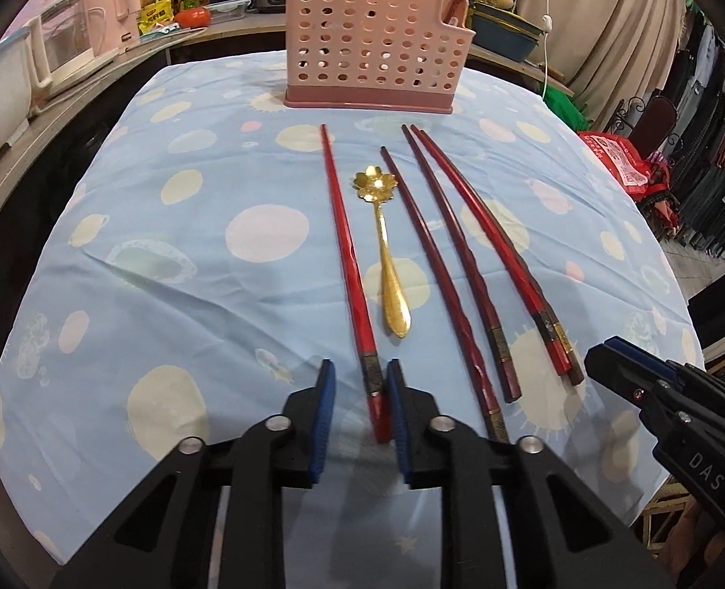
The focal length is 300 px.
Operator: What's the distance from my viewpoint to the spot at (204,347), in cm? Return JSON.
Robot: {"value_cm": 12.4}
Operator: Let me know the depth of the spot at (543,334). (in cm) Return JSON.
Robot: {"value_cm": 14.8}
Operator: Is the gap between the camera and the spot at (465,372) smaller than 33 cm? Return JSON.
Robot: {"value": true}
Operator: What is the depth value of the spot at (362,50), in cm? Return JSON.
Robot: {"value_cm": 20.4}
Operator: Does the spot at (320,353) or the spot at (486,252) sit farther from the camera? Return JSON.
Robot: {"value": "spot at (486,252)"}
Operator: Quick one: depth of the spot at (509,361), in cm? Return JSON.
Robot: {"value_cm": 13.5}
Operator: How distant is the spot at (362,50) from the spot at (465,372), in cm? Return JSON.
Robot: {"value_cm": 27.8}
